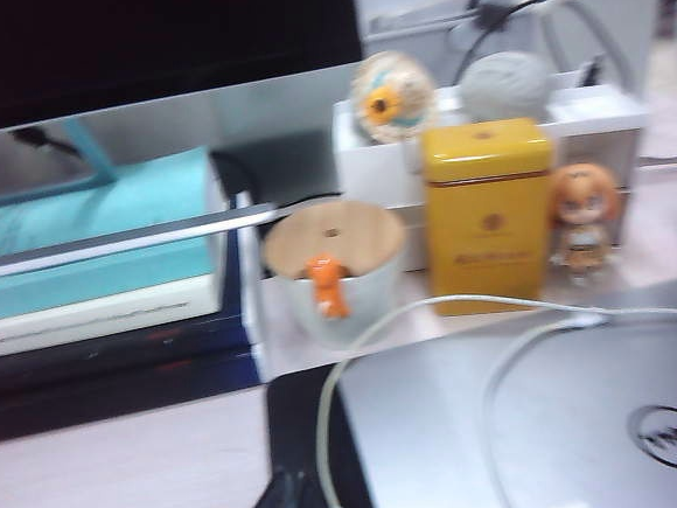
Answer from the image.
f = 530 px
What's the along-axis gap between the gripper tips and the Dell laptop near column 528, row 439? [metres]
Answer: About 0.141 m.
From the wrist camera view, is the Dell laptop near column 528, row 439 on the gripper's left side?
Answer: No.
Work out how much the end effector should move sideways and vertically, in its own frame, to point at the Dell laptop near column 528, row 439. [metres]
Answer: 0.105 m to the right, then 0.148 m down.
